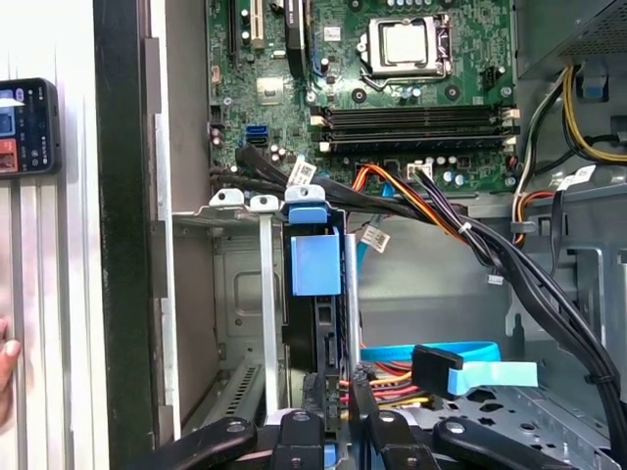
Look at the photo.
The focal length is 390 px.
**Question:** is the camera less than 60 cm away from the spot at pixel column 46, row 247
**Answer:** yes

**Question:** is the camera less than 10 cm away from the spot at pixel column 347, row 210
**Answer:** no

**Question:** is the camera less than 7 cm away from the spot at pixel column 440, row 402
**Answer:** no

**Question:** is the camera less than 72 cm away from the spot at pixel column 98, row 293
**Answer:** yes

